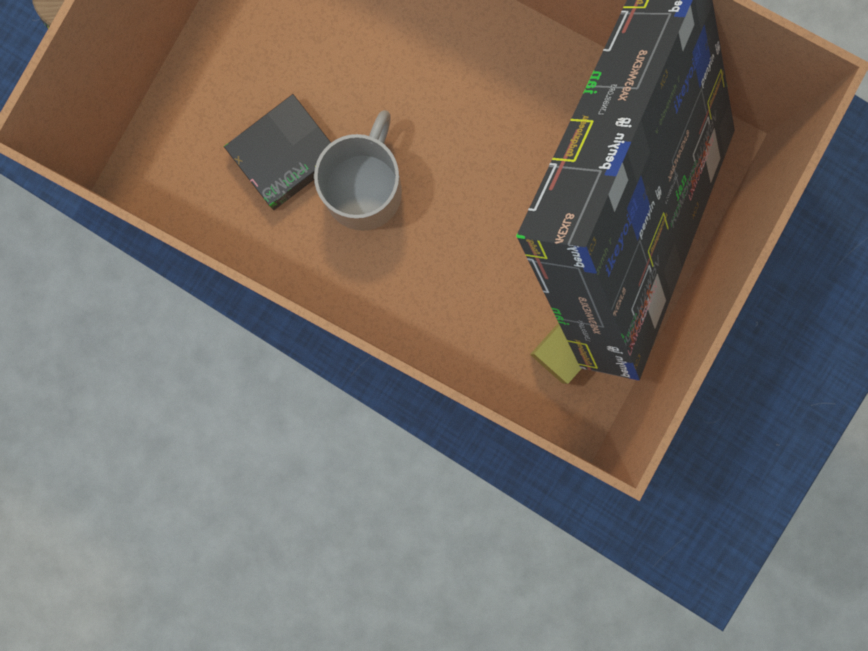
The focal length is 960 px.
Report the depth value at the surface at column 657, row 506.
a: 98 centimetres b: 143 centimetres

a

What depth does the camera see the block at column 557, row 356 at?
a: 61 centimetres b: 94 centimetres

b

does the mug at column 360, row 178 sit further than 40 centimetres away from the lens
a: Yes b: No

a

Out of the box at column 280, row 151 and the surface at column 711, row 305, which is closer in?
a: the surface at column 711, row 305 b: the box at column 280, row 151

a

Which is closer: the surface at column 524, row 63, the surface at column 689, row 129?
a: the surface at column 524, row 63 b: the surface at column 689, row 129

b

Could you estimate how much farther the surface at column 348, row 422 is from the camera than the surface at column 762, row 247?
a: 395 centimetres b: 205 centimetres c: 106 centimetres d: 55 centimetres

c

In this picture, how far from the camera is the surface at column 623, row 3?
a: 144 centimetres b: 88 centimetres

b

